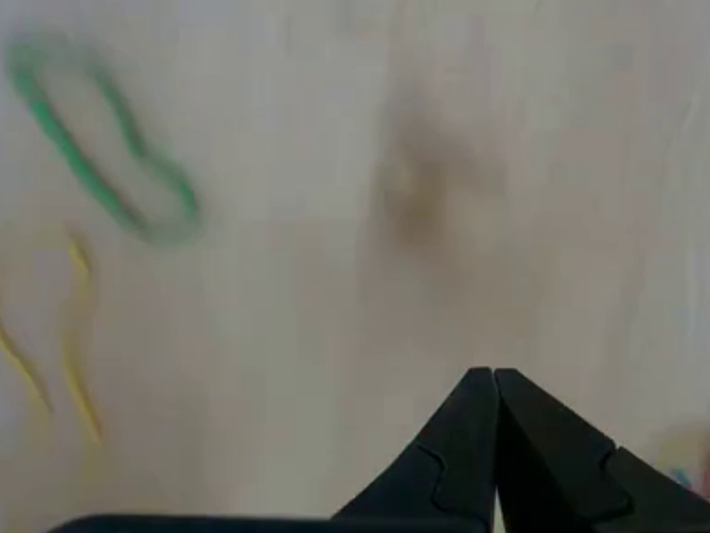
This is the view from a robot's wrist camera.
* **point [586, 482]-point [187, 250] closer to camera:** Point [586, 482]
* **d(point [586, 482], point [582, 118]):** 6 inches
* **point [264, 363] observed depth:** 8 inches
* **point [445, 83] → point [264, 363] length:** 5 inches
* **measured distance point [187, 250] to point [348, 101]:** 3 inches
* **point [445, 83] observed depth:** 8 inches
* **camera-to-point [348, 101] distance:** 8 inches
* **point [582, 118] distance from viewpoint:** 8 inches
